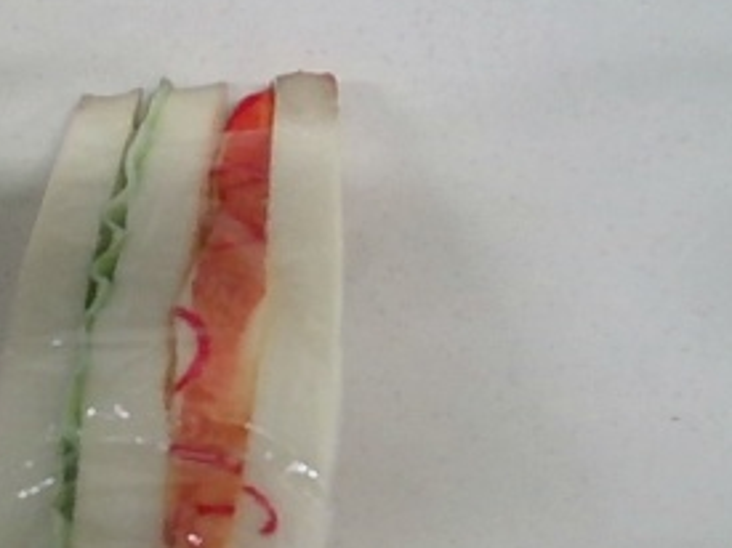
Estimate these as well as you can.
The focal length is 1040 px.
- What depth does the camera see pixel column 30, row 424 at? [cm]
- It's 13.8 cm away.
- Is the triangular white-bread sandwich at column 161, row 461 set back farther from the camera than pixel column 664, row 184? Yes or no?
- No
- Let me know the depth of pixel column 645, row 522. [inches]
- Roughly 8.6 in.
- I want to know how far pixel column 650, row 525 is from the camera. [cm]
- Roughly 21.8 cm from the viewpoint.
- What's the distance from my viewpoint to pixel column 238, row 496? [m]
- Around 0.133 m.
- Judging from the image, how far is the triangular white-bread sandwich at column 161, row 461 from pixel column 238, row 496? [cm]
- I get 1.1 cm.
